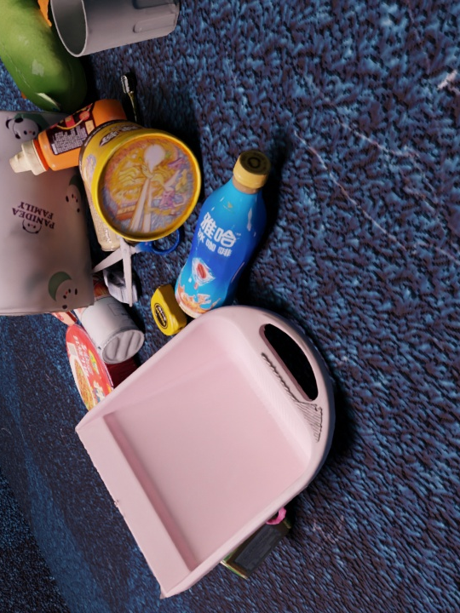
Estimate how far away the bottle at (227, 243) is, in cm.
76.3
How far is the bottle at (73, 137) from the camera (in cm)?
93.1
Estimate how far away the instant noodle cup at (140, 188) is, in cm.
85.7
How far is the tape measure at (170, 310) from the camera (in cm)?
99.3
